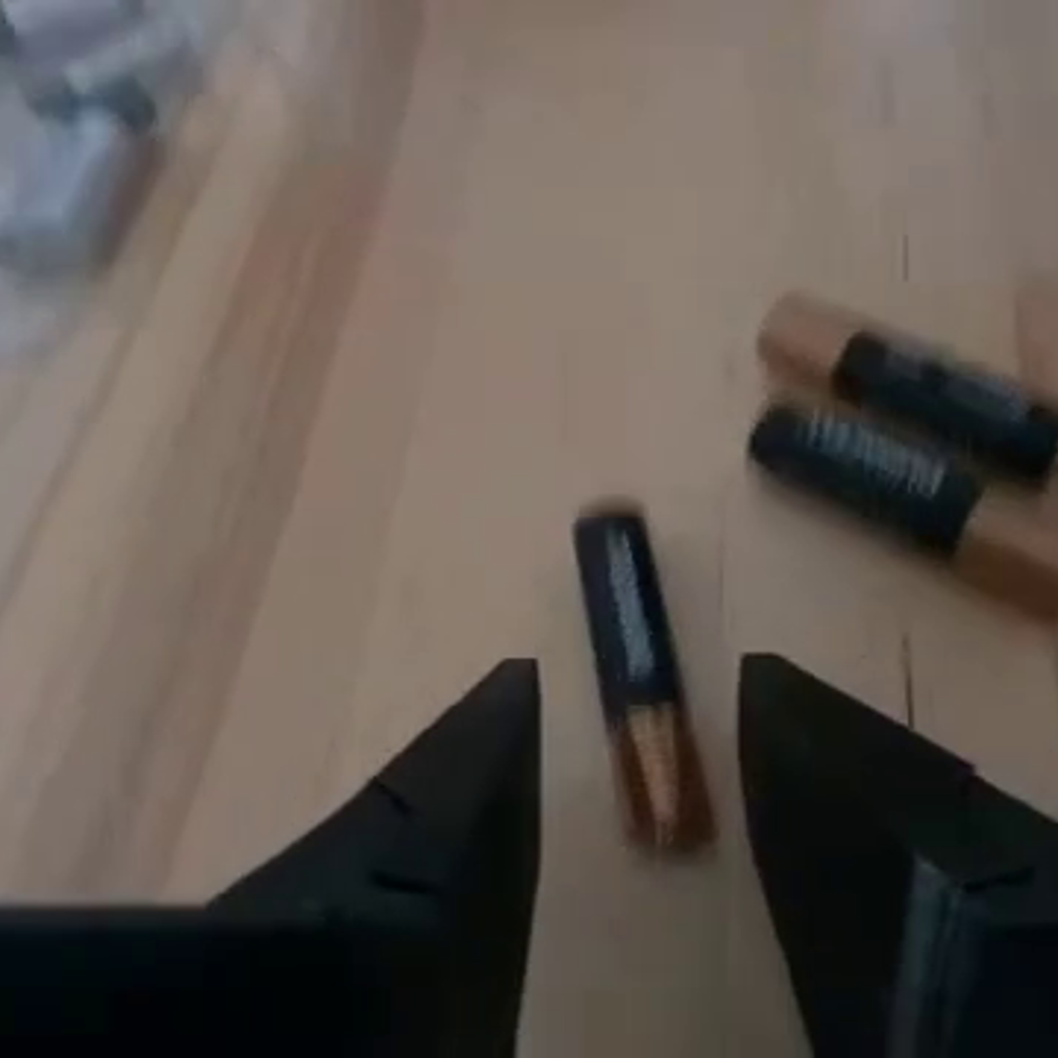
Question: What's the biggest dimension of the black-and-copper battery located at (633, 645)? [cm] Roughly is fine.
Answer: It's about 5 cm long.

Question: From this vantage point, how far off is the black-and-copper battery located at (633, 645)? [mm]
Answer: Somewhere near 118 mm.

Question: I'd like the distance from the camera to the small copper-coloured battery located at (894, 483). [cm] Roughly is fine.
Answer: About 12 cm from the camera.

